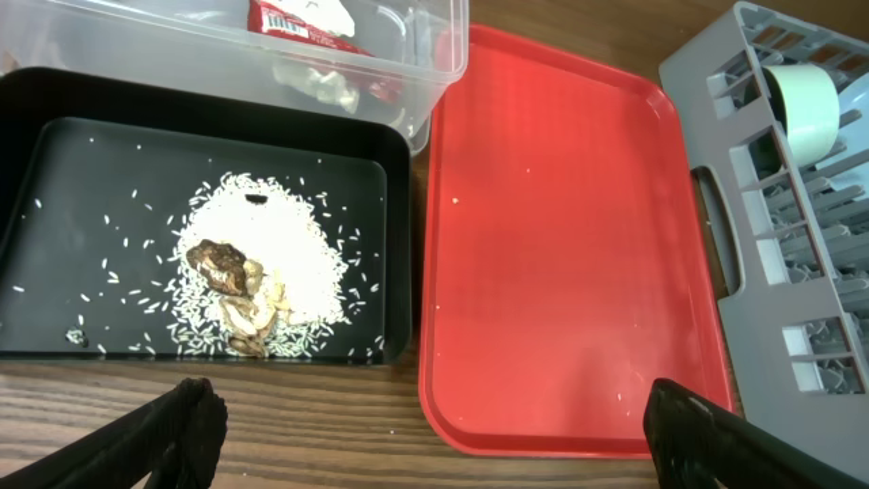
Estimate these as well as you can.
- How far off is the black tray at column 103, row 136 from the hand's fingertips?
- ~34.2 centimetres
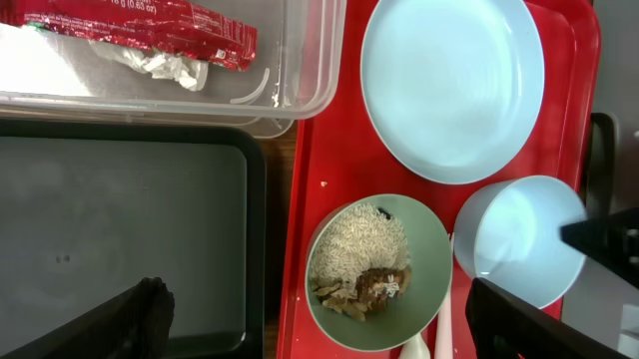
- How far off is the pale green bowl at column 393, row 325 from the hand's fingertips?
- ~19.3 centimetres
